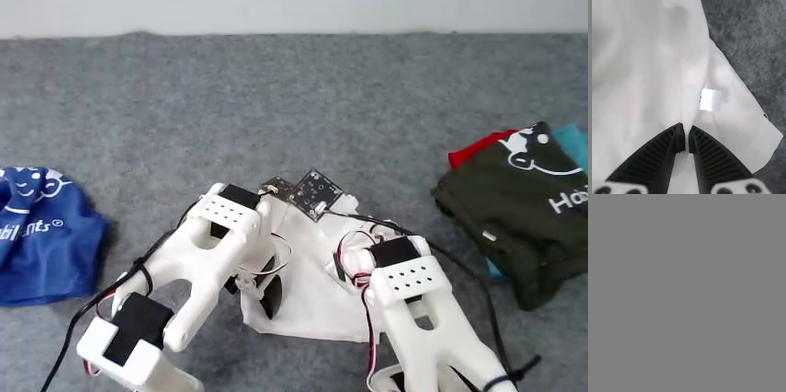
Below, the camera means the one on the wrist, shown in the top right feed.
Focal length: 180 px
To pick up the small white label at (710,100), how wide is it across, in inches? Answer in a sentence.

A grasp on the small white label at (710,100) requires a jaw opening of about 0.6 in.

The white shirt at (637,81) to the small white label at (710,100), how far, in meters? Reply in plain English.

Straight-line distance, the white shirt at (637,81) to the small white label at (710,100): 0.057 m.

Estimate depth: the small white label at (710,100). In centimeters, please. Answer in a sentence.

Measured from the camera, the small white label at (710,100) is 14.2 cm away.

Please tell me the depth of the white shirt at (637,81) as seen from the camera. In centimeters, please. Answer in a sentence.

Seen from the camera, the white shirt at (637,81) lies at a depth of 13.6 cm.

